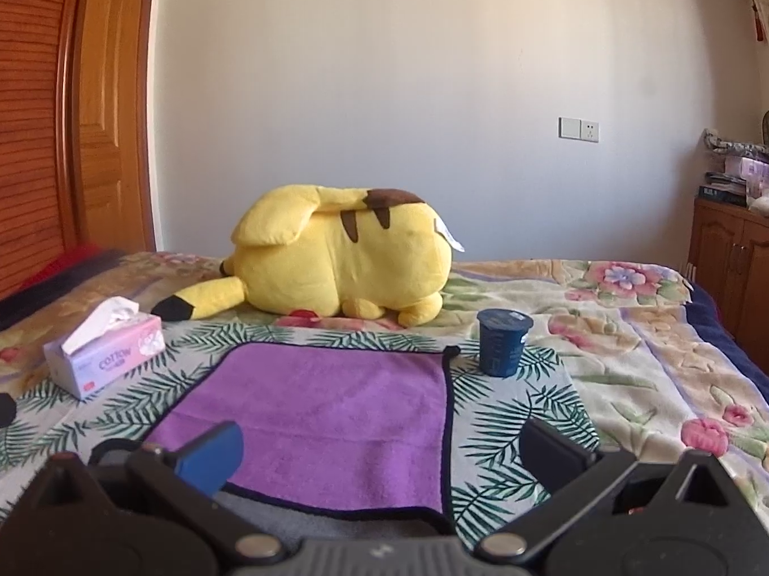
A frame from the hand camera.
(1) From the camera's view, which side of the yellow plush toy should I push, right or left, to slide it away from the dark blue cup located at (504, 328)?
[A] right
[B] left
Solution: [A] right
(2) Adding atmospheric haze in post, where far objects fade toward gray, which of the dark blue cup or the yellow plush toy would keep more of its original color?
[A] the yellow plush toy
[B] the dark blue cup
Solution: [B] the dark blue cup
(3) In a left-right flipped copy of this picture, which side would the dark blue cup be on relative to the yellow plush toy, right or left?
[A] right
[B] left
Solution: [B] left
(4) Suppose a leash fixed at the camera lets a toy go as far as the yellow plush toy at most. Could the toy get to the dark blue cup?
[A] no
[B] yes
Solution: [B] yes
